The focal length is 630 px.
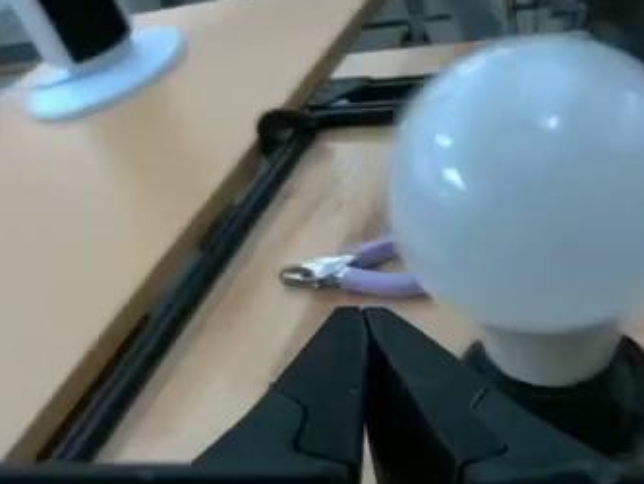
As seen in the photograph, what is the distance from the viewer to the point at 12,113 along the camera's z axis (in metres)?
1.120

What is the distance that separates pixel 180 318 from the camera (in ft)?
1.776

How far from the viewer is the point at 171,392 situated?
492mm

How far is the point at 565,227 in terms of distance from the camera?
0.115 m

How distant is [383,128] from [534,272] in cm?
58.5

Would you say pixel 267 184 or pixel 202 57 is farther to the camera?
pixel 202 57

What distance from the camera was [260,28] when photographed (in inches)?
41.17

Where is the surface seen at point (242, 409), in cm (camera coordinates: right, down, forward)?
(-5.8, 12.1, 45.7)

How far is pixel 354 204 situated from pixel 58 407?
316mm

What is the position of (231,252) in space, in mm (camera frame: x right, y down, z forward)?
(-87, 10, 598)

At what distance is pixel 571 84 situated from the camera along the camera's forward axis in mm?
114

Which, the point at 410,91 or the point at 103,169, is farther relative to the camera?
the point at 103,169

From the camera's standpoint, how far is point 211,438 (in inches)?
17.57

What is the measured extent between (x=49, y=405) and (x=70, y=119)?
622mm

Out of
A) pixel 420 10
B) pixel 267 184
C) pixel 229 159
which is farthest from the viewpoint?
pixel 420 10

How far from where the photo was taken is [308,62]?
86.8cm

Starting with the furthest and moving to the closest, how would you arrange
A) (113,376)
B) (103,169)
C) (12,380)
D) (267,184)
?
(103,169)
(267,184)
(12,380)
(113,376)

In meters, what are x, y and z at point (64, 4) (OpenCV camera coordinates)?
(-0.402, -0.370, 0.951)

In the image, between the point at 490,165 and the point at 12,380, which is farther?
the point at 12,380

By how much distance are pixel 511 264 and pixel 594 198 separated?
0.062 ft

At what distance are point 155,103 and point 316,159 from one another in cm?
37.0

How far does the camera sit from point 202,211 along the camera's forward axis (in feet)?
2.188

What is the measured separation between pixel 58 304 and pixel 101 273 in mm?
51
